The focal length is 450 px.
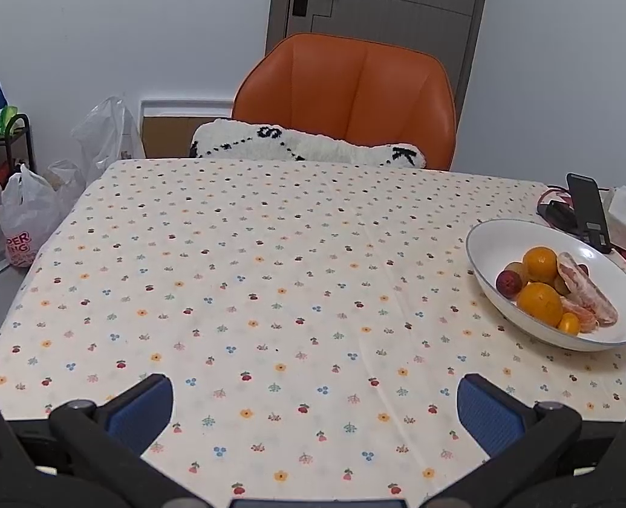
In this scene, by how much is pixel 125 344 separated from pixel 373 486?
0.647 feet

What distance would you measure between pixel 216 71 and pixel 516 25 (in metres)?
1.178

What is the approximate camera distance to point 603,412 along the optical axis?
29.0 centimetres

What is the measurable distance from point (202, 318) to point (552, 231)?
1.277 ft

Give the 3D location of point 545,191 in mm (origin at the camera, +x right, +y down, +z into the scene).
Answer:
(398, -111, 697)

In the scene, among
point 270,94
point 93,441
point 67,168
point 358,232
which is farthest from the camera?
point 67,168

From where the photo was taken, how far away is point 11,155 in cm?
143.5

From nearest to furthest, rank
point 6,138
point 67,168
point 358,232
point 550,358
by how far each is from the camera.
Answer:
point 550,358
point 358,232
point 6,138
point 67,168

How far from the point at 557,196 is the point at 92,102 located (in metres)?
1.687

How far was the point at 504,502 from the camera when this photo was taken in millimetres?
60

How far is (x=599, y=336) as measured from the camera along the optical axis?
359 millimetres

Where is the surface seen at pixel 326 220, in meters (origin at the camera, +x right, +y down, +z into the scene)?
(0.015, -0.037, 0.498)

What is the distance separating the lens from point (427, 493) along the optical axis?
23.1 cm

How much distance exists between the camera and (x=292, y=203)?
1.719ft

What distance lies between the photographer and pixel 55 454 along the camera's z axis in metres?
0.080

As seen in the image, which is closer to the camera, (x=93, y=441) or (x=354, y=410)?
(x=93, y=441)

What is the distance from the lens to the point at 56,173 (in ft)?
5.012

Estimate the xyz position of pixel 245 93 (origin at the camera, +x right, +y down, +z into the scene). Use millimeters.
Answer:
(-144, -344, 916)

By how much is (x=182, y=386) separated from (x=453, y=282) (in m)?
0.271

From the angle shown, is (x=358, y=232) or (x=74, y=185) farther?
(x=74, y=185)

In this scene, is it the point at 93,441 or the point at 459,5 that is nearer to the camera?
the point at 93,441

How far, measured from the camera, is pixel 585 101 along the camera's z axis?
113.5 centimetres

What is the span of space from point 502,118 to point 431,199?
1229mm
